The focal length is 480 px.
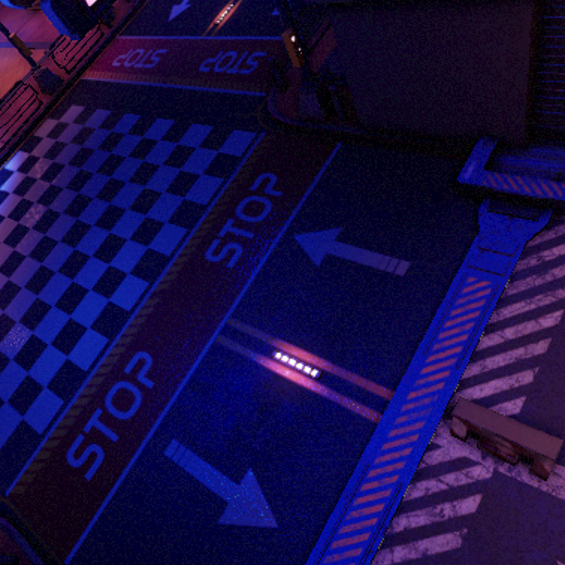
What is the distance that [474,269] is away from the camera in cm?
948

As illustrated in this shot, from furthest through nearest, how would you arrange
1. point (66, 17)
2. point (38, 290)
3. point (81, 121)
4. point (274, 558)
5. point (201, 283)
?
point (81, 121) → point (38, 290) → point (201, 283) → point (274, 558) → point (66, 17)

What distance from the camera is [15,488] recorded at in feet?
34.9

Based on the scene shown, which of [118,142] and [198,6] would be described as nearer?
[118,142]

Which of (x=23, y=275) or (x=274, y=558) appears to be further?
(x=23, y=275)

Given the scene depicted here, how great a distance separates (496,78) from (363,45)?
9.03 ft

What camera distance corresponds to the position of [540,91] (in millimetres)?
9563

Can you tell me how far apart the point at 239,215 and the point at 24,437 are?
7738 mm

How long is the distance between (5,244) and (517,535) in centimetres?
1666

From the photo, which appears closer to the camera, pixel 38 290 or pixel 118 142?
pixel 38 290

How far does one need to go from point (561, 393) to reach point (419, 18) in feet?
23.2

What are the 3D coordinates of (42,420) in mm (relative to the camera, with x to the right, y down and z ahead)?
(-5943, 3429, 11415)

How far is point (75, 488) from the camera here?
1009 centimetres

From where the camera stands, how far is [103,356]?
38.8ft

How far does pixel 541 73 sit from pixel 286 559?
32.3 feet

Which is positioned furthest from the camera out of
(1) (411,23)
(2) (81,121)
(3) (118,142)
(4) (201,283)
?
(2) (81,121)

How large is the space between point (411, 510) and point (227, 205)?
28.5 ft

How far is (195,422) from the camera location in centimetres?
992

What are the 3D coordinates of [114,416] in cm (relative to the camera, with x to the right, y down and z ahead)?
(-389, 310, 1073)

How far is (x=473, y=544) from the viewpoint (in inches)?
283

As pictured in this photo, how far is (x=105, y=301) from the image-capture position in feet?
42.2

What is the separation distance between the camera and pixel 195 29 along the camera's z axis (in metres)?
19.2

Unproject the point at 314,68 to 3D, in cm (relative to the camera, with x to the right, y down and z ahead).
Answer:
(92, -636, 1461)
